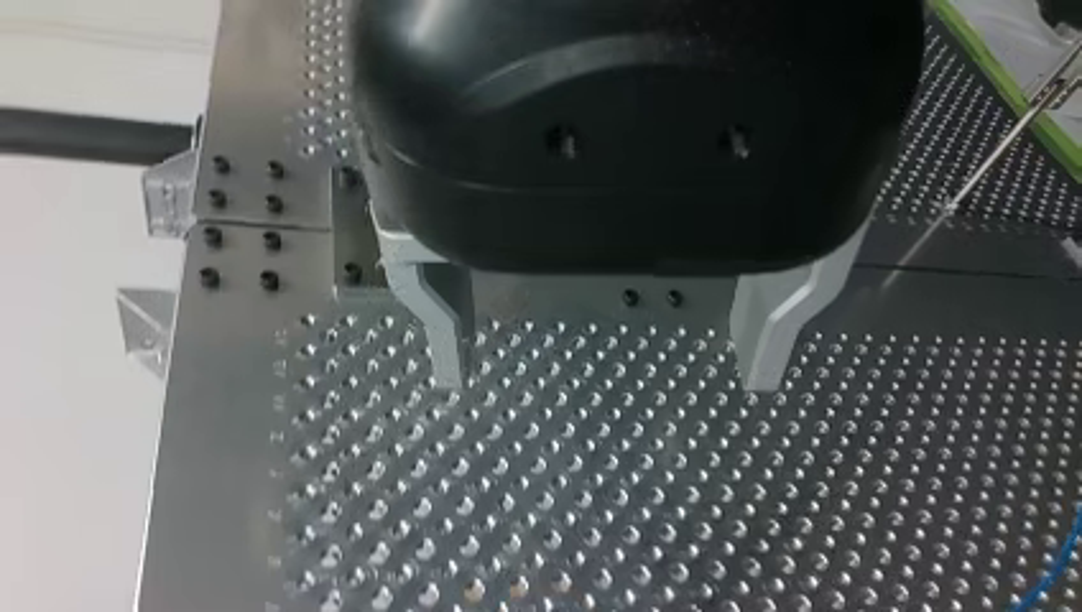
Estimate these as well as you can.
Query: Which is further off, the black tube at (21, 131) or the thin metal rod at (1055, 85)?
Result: thin metal rod
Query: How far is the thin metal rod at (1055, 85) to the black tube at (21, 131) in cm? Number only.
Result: 71.4
